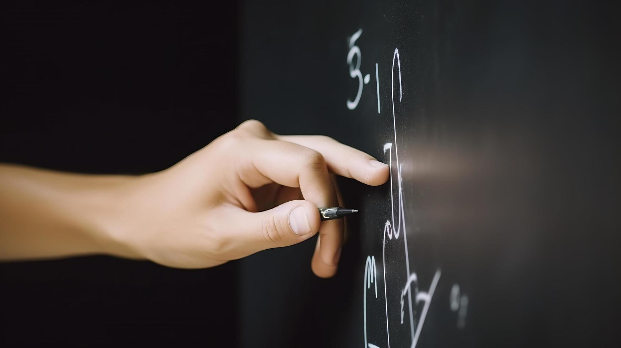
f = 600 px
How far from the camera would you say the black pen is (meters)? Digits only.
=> 0.380
